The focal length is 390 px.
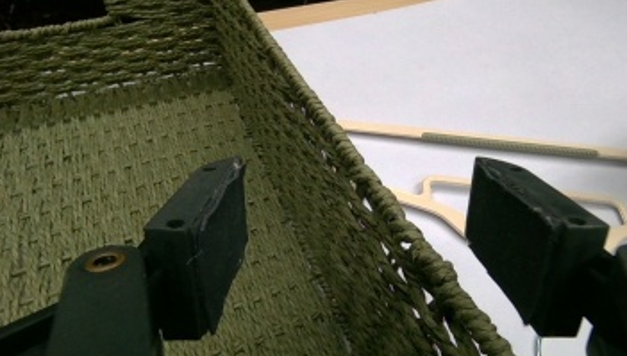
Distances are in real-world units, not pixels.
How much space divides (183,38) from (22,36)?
4.80 inches

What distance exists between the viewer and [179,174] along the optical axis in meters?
0.302

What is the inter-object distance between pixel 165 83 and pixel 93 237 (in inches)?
7.16

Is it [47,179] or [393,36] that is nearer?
[47,179]

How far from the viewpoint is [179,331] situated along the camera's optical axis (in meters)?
0.079

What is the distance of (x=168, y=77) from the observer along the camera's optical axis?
0.392 metres

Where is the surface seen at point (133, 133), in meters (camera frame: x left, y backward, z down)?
(0.152, -0.336, -0.037)

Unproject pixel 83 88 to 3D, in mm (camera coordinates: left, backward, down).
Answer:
(211, -367, -82)

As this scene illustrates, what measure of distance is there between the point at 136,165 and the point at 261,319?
165mm

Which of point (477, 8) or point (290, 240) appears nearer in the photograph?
point (290, 240)

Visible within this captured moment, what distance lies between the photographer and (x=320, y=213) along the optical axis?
0.669 ft

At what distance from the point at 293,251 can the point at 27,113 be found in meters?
0.276

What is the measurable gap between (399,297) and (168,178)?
0.218m

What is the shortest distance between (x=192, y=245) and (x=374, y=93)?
0.344 meters

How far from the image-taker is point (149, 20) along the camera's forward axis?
0.351m

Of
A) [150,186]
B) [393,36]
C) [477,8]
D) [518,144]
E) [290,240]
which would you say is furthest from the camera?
[477,8]

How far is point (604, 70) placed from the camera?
1.418ft

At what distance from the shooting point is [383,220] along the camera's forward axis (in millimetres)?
139

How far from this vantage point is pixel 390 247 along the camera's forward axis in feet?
0.452

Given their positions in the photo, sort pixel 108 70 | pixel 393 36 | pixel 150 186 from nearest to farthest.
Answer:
pixel 150 186
pixel 108 70
pixel 393 36

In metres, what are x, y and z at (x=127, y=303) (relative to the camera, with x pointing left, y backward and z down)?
(0.029, -0.062, 0.020)

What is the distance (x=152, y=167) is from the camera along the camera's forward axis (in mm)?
308

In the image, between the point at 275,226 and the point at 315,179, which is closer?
the point at 315,179
